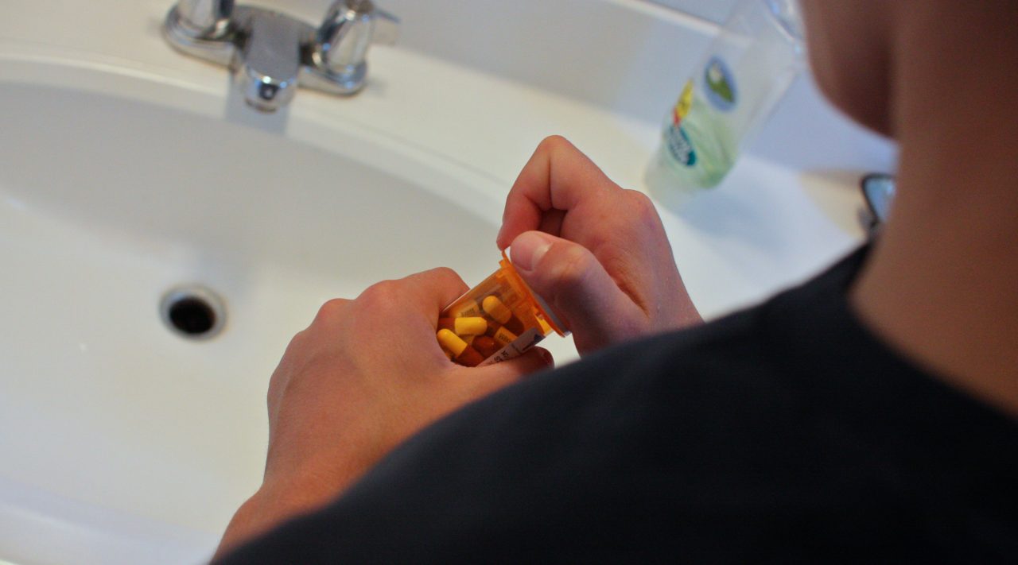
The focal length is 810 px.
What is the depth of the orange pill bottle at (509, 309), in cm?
37.6
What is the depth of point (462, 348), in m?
0.388
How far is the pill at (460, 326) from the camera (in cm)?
38.1
